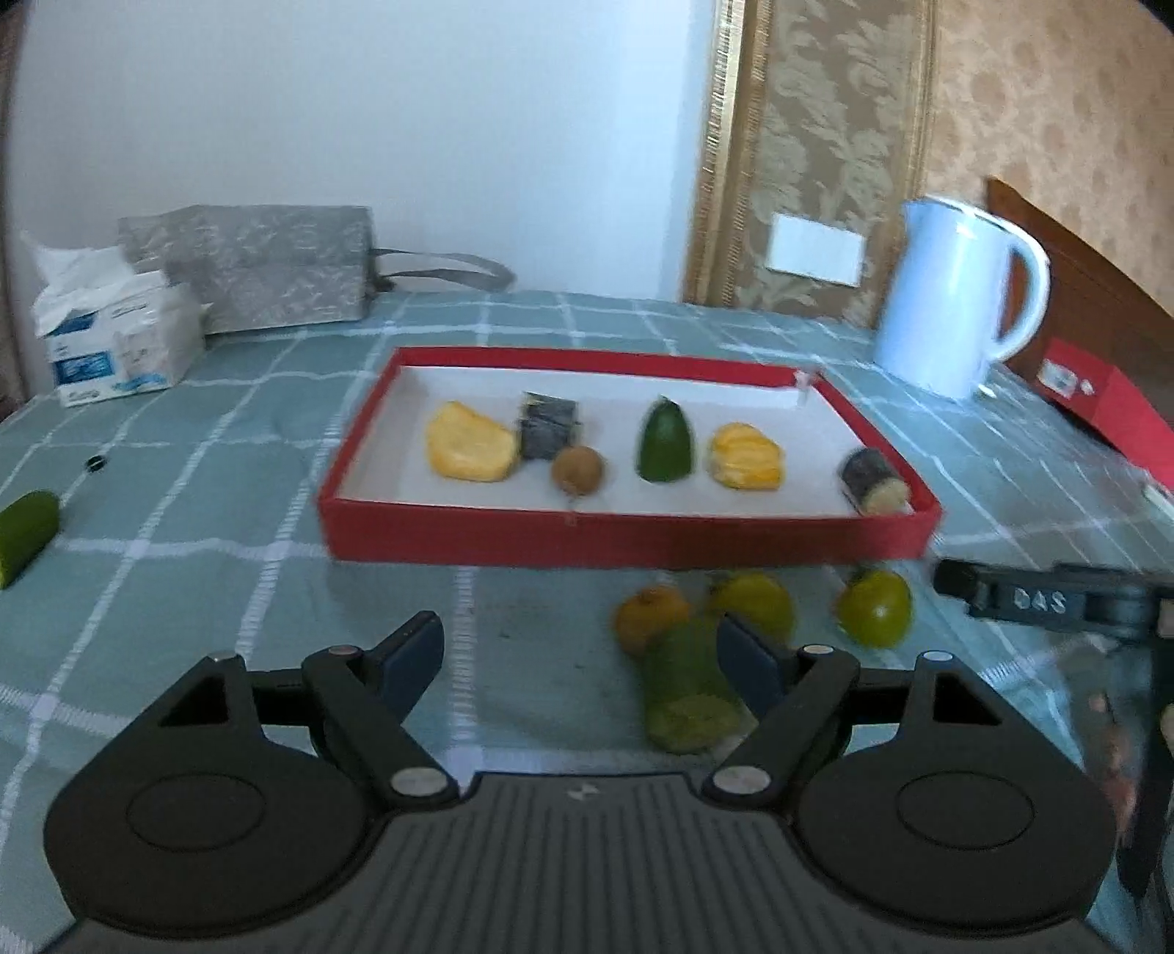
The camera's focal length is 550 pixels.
(1) A person stands across from the camera looking straight at it. To that person, is the green fruit @ (666, 442) on the right or left side of the pale blue electric kettle?
Solution: Right.
(2) Scanning the image from left to right, is the green fruit @ (666, 442) passed before the pale blue electric kettle?
Solution: Yes.
(3) A robot ignoring depth compares the image sizes of the green fruit @ (666, 442) and the pale blue electric kettle. Would it overestimate or underestimate the true size of the pale blue electric kettle relative to the green fruit @ (666, 442)?
Solution: Underestimate.
(4) If a sensor reports each object's distance from the lens in meters, which reading would be higher, the green fruit @ (666, 442) or the pale blue electric kettle?
Solution: The pale blue electric kettle.
